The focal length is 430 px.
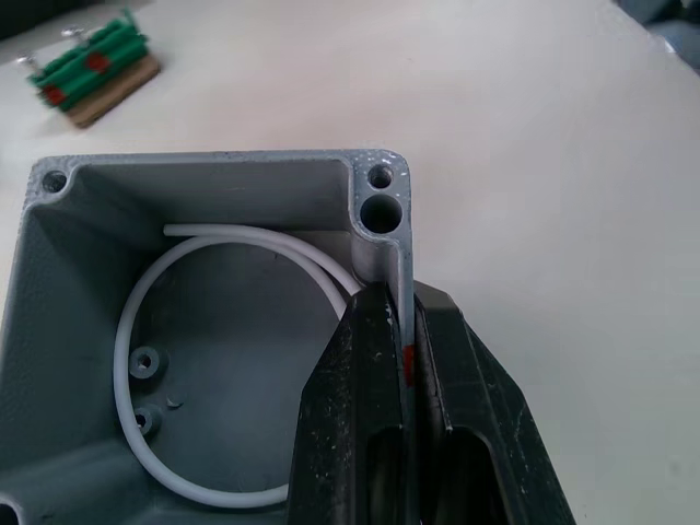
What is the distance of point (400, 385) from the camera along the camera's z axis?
6.7 cm

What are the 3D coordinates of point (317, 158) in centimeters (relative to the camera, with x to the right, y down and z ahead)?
(-0.6, -1.9, 8.0)

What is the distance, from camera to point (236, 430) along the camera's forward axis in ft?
0.33

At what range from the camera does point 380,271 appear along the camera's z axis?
8.7cm

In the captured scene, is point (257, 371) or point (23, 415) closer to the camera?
point (23, 415)

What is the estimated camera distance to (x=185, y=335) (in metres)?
0.11

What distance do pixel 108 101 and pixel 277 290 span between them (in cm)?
13.3

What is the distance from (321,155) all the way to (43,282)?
0.195ft

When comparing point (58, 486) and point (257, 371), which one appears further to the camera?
point (257, 371)

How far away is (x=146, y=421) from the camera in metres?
0.10

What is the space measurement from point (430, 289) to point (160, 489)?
0.246ft

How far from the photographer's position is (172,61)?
7.59 inches

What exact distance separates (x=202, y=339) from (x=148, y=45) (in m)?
0.16

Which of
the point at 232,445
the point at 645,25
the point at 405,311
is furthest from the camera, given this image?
the point at 645,25

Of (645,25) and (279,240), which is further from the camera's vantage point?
(645,25)

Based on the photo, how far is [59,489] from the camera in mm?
77

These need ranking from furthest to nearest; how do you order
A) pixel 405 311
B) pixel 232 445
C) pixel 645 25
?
pixel 645 25 > pixel 232 445 > pixel 405 311

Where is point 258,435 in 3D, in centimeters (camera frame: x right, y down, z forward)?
(-2.1, 4.1, 10.0)

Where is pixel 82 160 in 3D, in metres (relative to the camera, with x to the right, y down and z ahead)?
(-0.051, -0.019, 0.082)

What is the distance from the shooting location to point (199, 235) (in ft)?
0.36

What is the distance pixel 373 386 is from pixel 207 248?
69mm

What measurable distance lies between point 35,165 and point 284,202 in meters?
0.05

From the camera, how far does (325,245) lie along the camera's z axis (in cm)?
11.2
